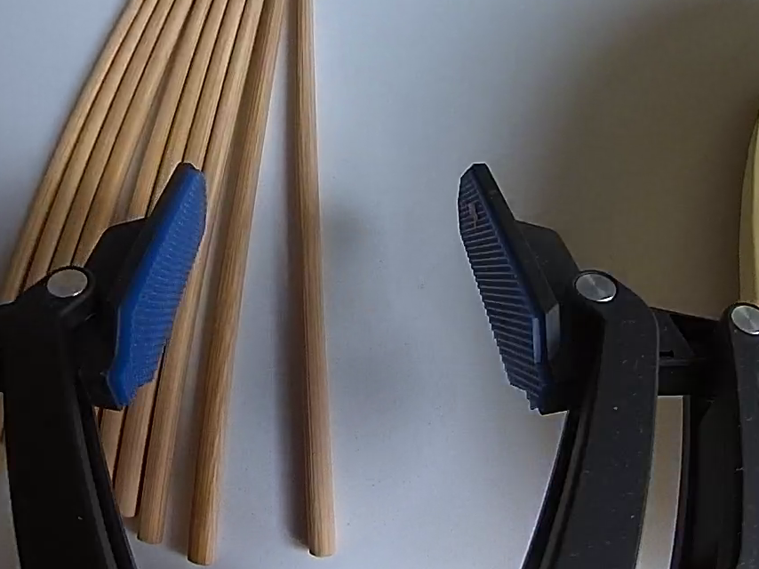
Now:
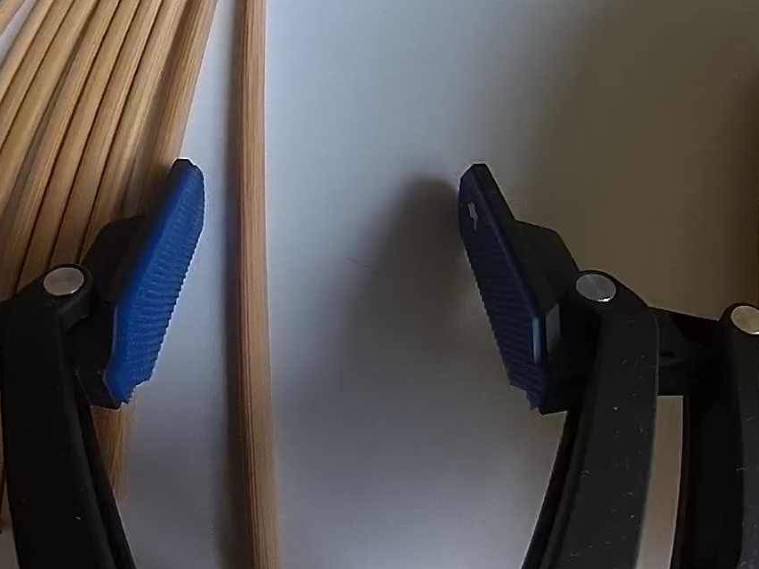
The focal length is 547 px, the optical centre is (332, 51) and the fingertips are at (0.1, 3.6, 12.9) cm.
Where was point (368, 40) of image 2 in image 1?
[402, 91]
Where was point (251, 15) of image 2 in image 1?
[302, 80]
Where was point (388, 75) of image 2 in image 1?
[419, 119]
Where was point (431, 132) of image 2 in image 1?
[456, 163]
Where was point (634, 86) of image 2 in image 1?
[631, 118]
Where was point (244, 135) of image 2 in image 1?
[304, 183]
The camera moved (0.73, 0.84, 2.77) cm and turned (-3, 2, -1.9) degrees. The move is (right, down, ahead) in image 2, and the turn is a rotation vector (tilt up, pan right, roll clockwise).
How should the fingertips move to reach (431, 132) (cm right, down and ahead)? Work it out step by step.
In image 1: (456, 163)
Lens distortion: too large to triangulate
Depth ≈ 13.8 cm
Right of the camera = (x − centre x) × depth ÷ focal length = (431 − 332) × 13.8 ÷ 547 = 2.5 cm
Down from the camera = (y − centre y) × depth ÷ focal length = (132 − 51) × 13.8 ÷ 547 = 2.0 cm
Offset = (right, down, depth) − fingertips = (2.5, 2.0, 13.8) − (0.1, 3.6, 12.9) = (2.4, -1.6, 0.9) cm
If I closed now, would that point be between the fingertips? maybe
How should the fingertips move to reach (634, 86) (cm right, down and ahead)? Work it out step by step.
In image 1: (631, 118)
Lens distortion: too large to triangulate
Depth ≈ 14.7 cm
Right of the camera ≈ 9.1 cm
Down from the camera ≈ 1.1 cm
Offset = (right, down, depth) − fingertips = (9.1, 1.1, 14.7) − (0.1, 3.6, 12.9) = (9.0, -2.5, 1.8) cm
If I closed now, would that point be between the fingertips? no
